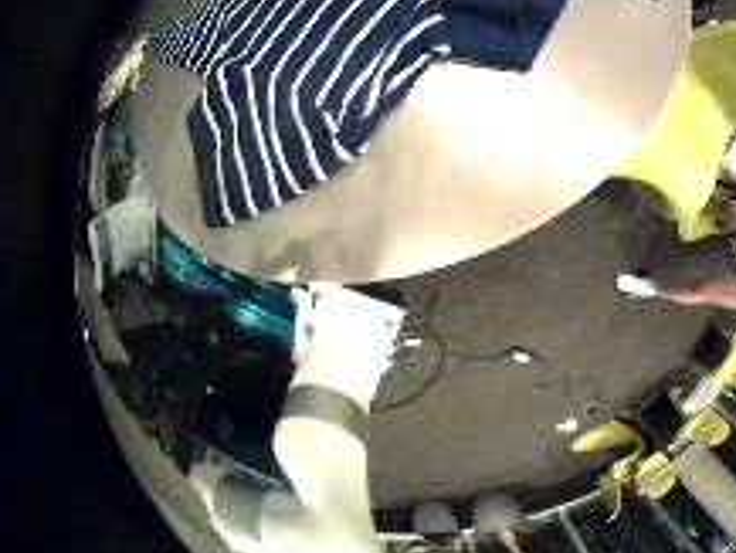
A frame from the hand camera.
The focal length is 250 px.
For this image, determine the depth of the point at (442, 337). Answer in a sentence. The camera sees the point at (442, 337) at a depth of 123.9 cm.
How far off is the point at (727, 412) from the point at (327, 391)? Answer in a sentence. The distance from the point at (327, 391) to the point at (727, 412) is 416.9 cm.
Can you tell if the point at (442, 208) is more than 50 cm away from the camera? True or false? False
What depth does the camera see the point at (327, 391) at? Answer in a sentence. The point at (327, 391) lies at roughly 28.0 cm from the camera.
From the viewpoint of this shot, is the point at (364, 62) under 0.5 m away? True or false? True
